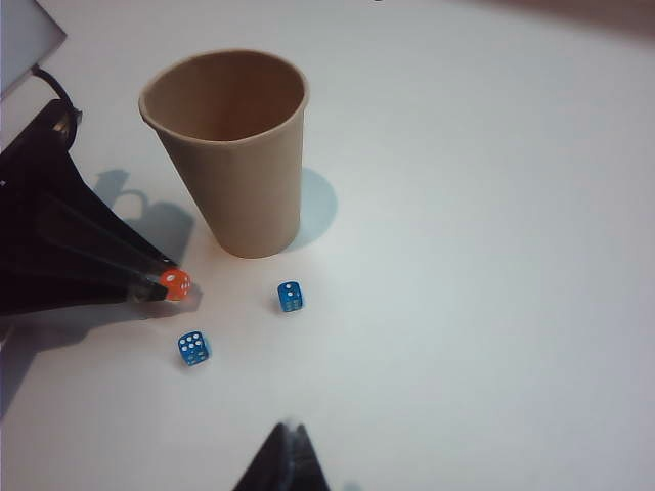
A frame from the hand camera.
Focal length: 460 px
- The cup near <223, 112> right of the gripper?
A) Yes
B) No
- B
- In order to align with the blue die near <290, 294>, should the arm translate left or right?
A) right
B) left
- B
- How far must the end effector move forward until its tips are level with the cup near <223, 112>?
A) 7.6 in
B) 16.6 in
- A
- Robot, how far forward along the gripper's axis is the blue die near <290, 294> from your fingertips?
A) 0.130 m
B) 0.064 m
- A
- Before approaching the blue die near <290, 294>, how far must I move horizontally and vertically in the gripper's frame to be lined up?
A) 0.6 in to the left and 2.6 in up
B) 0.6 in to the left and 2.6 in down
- B
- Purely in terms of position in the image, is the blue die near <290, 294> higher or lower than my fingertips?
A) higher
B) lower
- A
